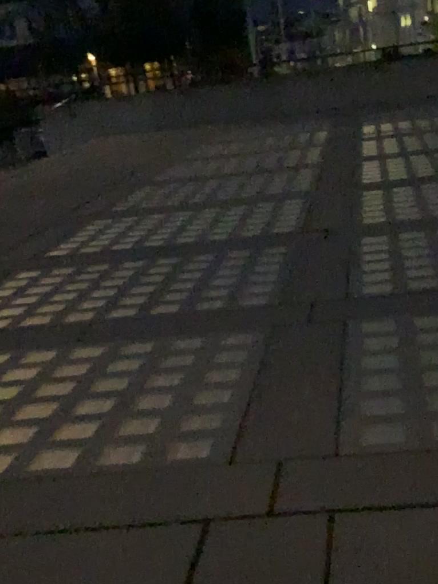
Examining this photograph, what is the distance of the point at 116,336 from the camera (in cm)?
498

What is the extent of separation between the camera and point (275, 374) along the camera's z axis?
4.08 m

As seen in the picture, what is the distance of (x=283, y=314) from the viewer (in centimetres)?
488

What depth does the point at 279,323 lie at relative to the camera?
4759 mm

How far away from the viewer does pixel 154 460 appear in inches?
134

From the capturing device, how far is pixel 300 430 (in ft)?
11.4

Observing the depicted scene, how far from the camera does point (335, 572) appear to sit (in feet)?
8.17

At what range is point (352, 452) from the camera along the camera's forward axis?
126 inches

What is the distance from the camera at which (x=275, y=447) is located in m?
3.36
